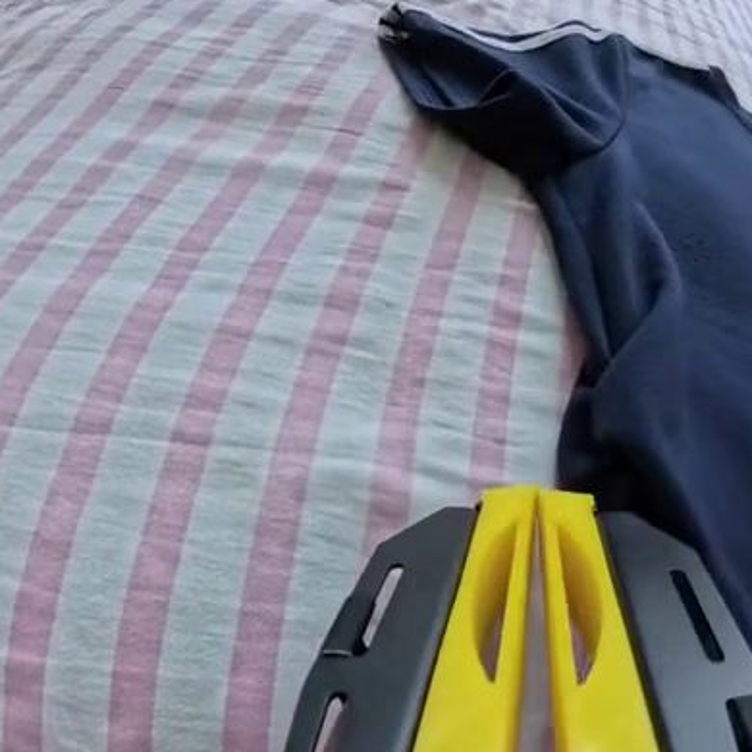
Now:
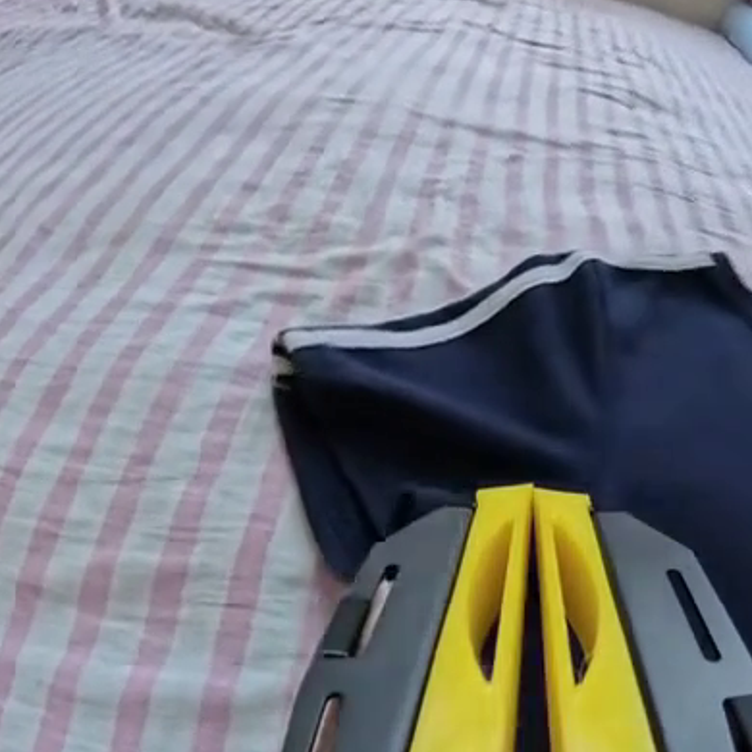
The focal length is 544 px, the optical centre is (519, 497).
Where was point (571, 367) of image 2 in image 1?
[599, 84]
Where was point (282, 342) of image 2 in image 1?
[394, 11]
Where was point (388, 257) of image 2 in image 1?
[463, 3]
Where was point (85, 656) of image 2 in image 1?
[204, 142]
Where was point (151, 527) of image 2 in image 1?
[276, 85]
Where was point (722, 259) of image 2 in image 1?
[718, 71]
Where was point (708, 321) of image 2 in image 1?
[701, 100]
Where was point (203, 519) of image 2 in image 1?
[320, 87]
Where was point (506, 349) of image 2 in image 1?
[552, 63]
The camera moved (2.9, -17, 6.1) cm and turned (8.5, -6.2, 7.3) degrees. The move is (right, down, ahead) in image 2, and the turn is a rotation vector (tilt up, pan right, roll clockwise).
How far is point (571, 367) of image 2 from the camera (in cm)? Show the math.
Match in image 1: (599, 84)
Lens distortion: too large to triangulate
Estimated depth: about 27.4 cm
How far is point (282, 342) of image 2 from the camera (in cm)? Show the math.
Match in image 1: (394, 11)
Lens distortion: too large to triangulate
Estimated depth: about 23.3 cm
